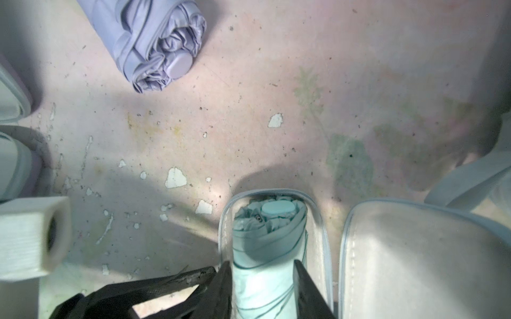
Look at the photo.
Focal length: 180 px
<question>Are my finger tips less than 0.07 metres off from the lilac umbrella @ (149, 41)?</question>
<answer>No.</answer>
<question>How far apart sideways are the gripper tips and the mint umbrella @ (266, 234), and in what direction? Reply in plain English.</question>
<answer>Compared with the fingertips, the mint umbrella @ (266, 234) sits off to the side by 0.004 metres to the right.</answer>
<question>if the hand moves 0.011 metres straight ahead, does it still fall short of the mint umbrella @ (266, 234)</question>
<answer>Yes.</answer>
